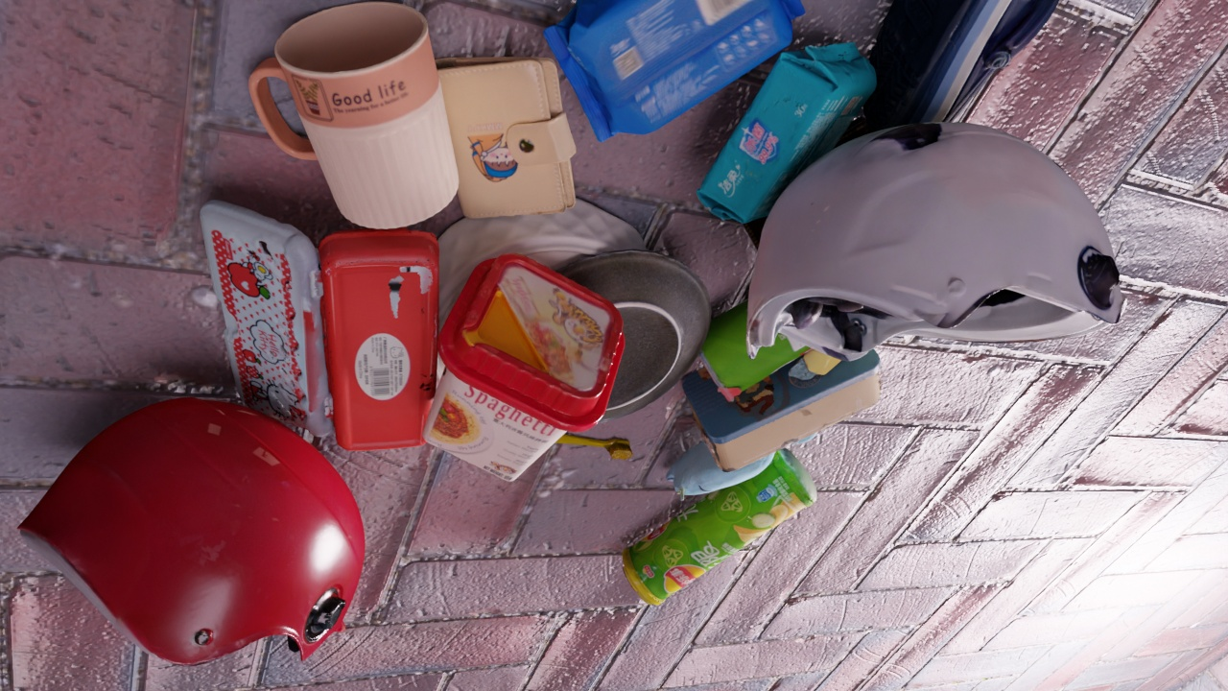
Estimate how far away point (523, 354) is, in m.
0.548
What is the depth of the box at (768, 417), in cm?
81.2
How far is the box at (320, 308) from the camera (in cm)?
60.7
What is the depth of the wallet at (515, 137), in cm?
57.7
